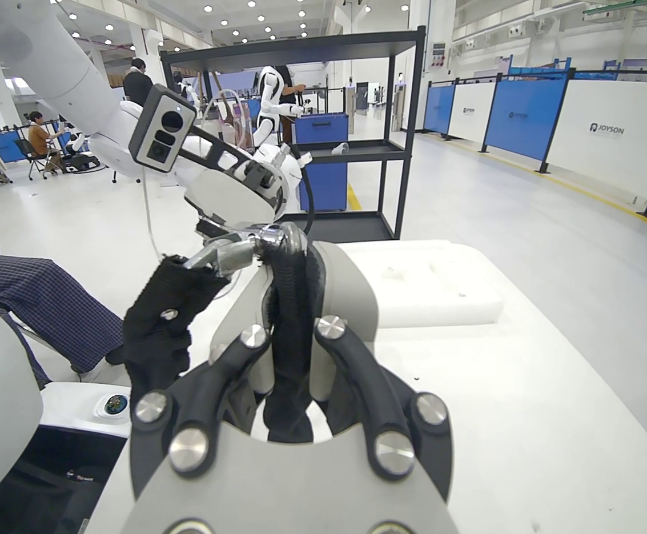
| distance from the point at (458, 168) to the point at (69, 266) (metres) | 3.89 |
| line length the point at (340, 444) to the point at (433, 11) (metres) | 5.05 |
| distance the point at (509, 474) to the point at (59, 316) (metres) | 1.12 |
